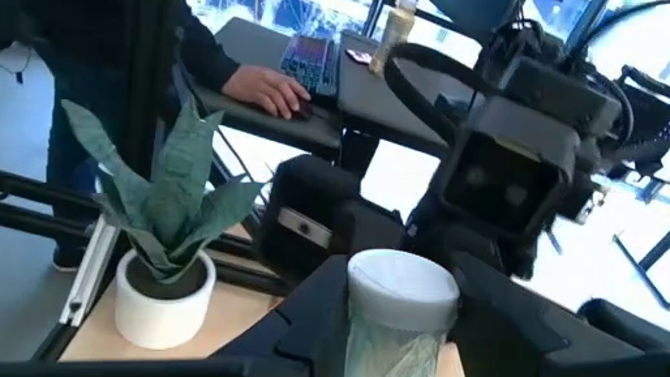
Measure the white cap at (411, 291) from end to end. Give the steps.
Actual span ≈ 2.4 cm
Edge pixels: (350, 283), (458, 297)
Span in pixels = √((458 - 350)² + (297 - 283)²) = 109 px
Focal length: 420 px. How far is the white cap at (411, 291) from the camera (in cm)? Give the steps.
Distance = focal length × actual span / span in pixels = 420 × 2.4 / 109 = 9.2 cm
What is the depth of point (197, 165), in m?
0.409
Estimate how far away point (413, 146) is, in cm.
86.9
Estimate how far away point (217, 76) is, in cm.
82.4
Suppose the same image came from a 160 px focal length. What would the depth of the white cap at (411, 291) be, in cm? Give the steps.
Distance = focal length × actual span / span in pixels = 160 × 2.4 / 109 = 3.5 cm
